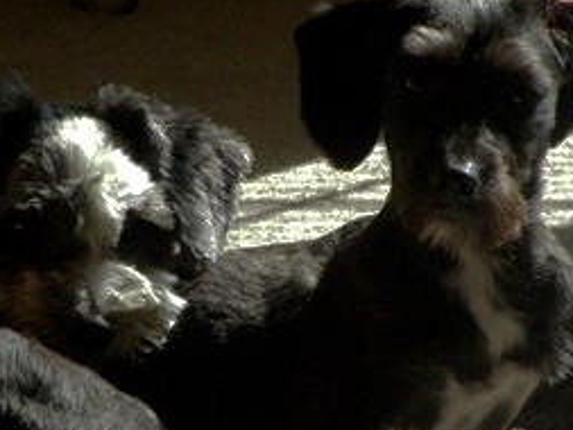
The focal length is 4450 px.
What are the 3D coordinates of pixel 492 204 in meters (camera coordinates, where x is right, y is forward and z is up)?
(0.25, 5.34, 0.01)

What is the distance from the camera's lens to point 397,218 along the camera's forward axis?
5601 mm

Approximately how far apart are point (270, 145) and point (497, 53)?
2.89 m

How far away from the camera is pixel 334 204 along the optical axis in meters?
7.76

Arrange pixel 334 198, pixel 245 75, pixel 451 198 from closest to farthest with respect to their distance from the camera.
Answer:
1. pixel 451 198
2. pixel 334 198
3. pixel 245 75

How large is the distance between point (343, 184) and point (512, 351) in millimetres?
2291

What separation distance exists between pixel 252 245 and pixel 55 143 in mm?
1496

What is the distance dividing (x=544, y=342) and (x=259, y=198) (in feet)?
7.03

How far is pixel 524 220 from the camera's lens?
5624 millimetres

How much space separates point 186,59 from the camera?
9399 mm

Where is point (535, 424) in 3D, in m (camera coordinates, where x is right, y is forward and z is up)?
(0.33, 5.99, -0.28)

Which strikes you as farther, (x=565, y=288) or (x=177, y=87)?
(x=177, y=87)

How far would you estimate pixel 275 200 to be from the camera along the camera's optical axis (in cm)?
780

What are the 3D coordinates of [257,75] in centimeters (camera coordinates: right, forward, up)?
(-6, 924, 29)

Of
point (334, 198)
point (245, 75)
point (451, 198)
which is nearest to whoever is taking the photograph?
point (451, 198)

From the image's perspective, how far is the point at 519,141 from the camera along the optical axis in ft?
18.1

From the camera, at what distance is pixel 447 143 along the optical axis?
5.39m

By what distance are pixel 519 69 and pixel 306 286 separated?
0.69m

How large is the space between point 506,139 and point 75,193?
611mm

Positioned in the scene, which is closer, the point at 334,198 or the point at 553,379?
the point at 553,379

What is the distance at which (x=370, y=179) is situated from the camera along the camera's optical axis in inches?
314

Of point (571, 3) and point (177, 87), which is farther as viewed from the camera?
point (177, 87)

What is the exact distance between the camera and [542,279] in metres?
5.75
